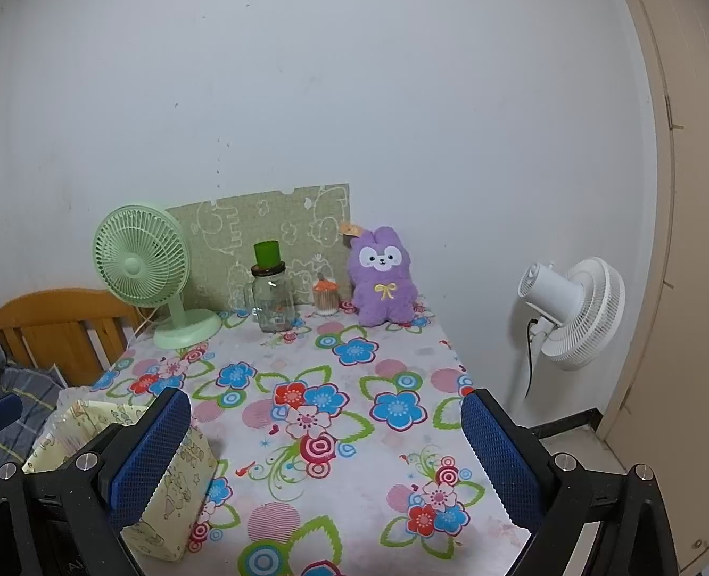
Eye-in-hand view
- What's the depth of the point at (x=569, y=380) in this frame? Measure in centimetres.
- approx. 100.0 centimetres
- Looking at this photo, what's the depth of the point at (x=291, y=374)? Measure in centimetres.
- approx. 53.5 centimetres
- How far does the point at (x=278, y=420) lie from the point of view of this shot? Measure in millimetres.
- approx. 430 millimetres
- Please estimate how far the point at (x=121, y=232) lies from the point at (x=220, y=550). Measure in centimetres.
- approx. 54.6 centimetres
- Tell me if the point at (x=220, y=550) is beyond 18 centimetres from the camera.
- yes
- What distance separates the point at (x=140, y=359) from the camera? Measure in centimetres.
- approx. 58.8 centimetres
